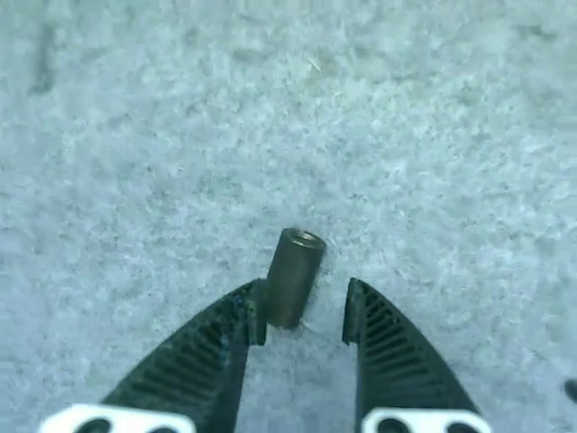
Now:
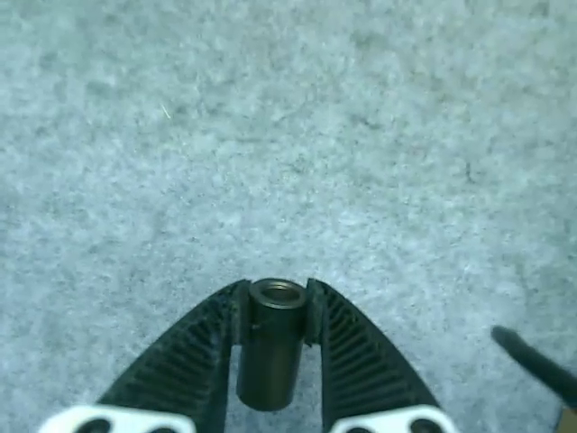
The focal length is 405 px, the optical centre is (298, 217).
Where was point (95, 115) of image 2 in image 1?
[239, 83]
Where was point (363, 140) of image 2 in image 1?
[541, 49]
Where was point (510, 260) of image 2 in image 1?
out of view
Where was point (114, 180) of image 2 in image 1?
[267, 148]
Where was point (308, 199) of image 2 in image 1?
[483, 129]
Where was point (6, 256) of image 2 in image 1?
[168, 243]
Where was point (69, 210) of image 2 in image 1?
[225, 186]
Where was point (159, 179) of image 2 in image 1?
[312, 138]
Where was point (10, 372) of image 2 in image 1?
hidden
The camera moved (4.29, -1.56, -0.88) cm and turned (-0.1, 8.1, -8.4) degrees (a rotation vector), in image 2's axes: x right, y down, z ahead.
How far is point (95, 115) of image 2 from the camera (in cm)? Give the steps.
Same point in image 1: (239, 83)
Lens distortion: small
Corrected for the turn = (239, 83) rotated by (0.1, -8.1, 8.4) degrees = (200, 67)
Shift in x = 200 - 95 = 105 px
Pixels from centre = 200 - 298 = -98 px
Depth = (focal length · move right - pixels from centre · move ahead) / shift = (405 · 4.29 - (-98) · (-0.88)) / 105 = (1737.45 - 86.24) / 105 = 1651.21 / 105 = 15.7 cm
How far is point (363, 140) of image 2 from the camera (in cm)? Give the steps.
Same point in image 1: (541, 49)
Lens distortion: small
Corrected for the turn = (541, 49) rotated by (0.1, -8.1, 8.4) degrees = (489, 91)
Shift in x = 489 - 363 = 126 px
Pixels from centre = 489 - 298 = 191 px
Depth = (focal length · move right - pixels from centre · move ahead) / shift = (405 · 4.29 - 191 · (-0.88)) / 126 = (1737.45 - (-168.08)) / 126 = 1905.53 / 126 = 15.1 cm
